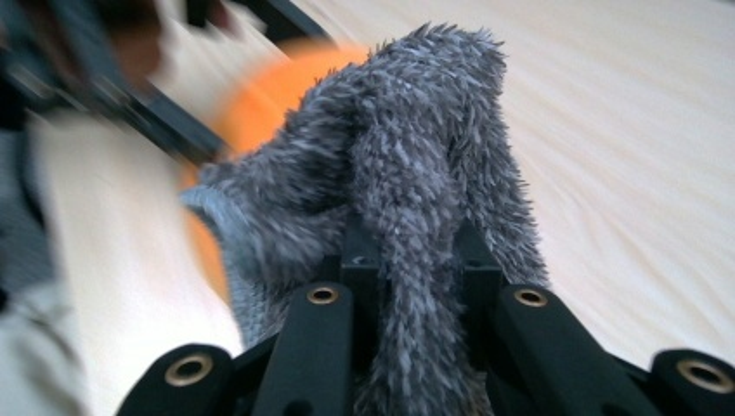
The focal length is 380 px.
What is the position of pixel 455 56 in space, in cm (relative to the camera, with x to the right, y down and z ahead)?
(2.2, -3.7, 9.3)

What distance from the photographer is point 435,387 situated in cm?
7.1

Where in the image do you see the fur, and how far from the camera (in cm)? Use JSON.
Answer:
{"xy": [408, 200], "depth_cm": 8.2}

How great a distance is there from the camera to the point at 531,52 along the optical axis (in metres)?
0.32

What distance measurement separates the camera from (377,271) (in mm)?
74

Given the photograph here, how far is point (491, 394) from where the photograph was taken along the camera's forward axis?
0.234 feet

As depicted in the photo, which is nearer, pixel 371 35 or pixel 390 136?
pixel 390 136

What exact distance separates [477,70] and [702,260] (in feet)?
0.59

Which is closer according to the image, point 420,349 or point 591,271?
point 420,349

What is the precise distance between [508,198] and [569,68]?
10.27 inches

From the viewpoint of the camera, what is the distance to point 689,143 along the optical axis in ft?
0.79

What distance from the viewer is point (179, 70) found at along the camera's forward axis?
0.32m

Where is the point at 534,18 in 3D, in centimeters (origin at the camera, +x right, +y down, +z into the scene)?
(16.0, -18.0, 35.6)

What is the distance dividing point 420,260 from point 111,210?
0.21m

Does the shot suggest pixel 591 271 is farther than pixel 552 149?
No

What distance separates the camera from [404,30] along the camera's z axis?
1.142ft

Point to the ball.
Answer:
(286, 85)

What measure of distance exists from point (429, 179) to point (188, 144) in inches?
3.97

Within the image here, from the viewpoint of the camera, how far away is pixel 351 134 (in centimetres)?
9.3
